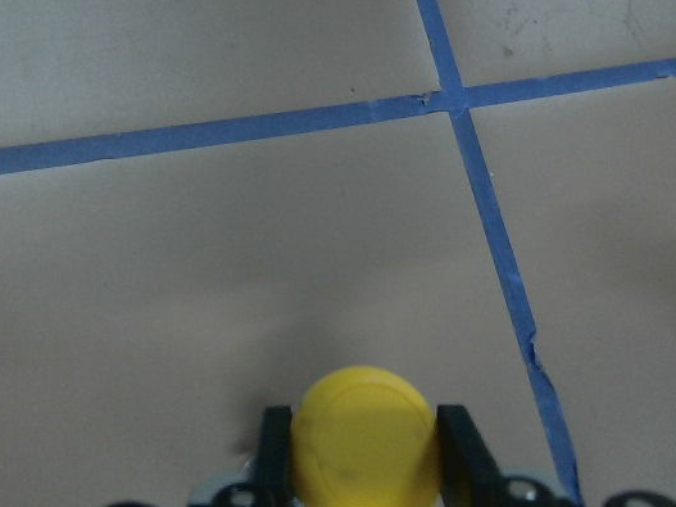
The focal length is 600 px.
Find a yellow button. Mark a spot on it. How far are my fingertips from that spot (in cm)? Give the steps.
Where the fingertips would meet: at (363, 446), depth: about 16.0 cm
Yellow button: at (363, 428), depth: about 14.3 cm
Forward = object depth - fingertip depth = 14.3 - 16.0 = -1.7 cm
Right of the fingertips: about -0.1 cm
Down from the fingertips: about -1.1 cm
Total distance = sqrt(forward^2 + right^2 + down^2) = sqrt((-1.7)^2 + (-0.1)^2 + (-1.1)^2) = 2.0 cm
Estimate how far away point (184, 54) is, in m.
0.25
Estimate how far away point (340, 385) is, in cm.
15.0
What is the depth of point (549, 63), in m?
0.28
